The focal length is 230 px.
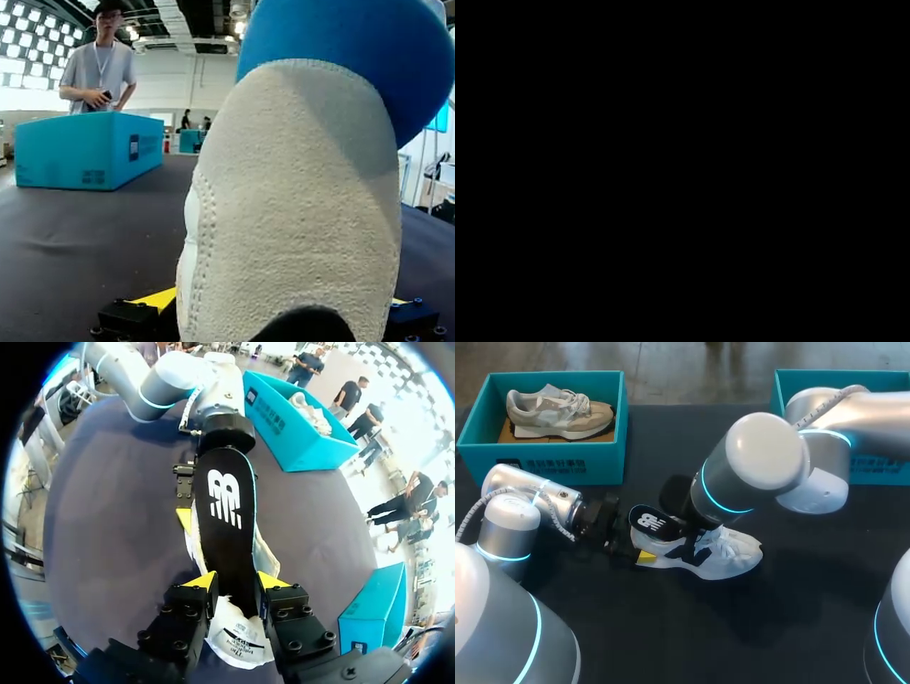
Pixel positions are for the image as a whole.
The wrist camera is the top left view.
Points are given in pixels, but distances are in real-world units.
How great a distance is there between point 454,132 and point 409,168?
894 millimetres

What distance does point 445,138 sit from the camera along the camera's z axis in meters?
1.987

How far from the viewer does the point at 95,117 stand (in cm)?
35.9

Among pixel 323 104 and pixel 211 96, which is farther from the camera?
pixel 211 96

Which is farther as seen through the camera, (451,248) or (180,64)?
(180,64)

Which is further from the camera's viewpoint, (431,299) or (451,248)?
(451,248)

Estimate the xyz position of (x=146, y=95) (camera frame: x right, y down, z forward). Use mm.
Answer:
(-2425, -2245, 6382)

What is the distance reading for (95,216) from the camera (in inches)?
10.53

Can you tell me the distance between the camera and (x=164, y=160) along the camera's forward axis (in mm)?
802

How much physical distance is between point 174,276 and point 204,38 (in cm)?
656.8

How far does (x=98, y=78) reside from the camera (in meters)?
1.111

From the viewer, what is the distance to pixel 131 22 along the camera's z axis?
4.776 metres

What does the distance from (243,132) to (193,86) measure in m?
6.962

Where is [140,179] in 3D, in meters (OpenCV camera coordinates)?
(-0.196, 0.014, 0.499)

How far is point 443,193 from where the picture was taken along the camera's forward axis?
1.829m

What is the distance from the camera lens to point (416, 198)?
7.735ft

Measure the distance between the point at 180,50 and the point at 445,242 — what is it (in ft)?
23.663
